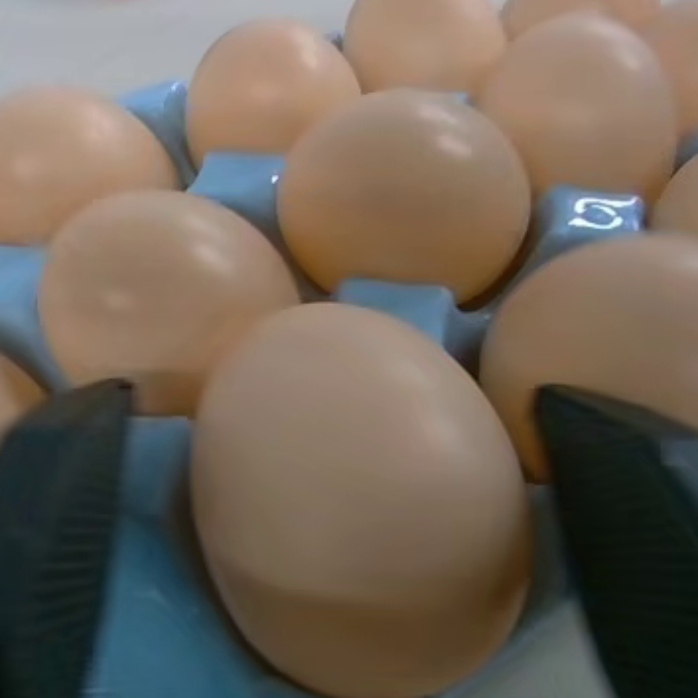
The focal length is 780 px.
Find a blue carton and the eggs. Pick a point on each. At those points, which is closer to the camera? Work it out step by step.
Blue carton: at (596, 215), depth ≈ 13.3 cm
Eggs: at (361, 497), depth ≈ 8.2 cm
Comparison: 8.2 < 13.3
Closer to the camera: eggs
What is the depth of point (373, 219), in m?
0.123
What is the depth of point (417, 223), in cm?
12.2
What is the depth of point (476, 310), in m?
0.131
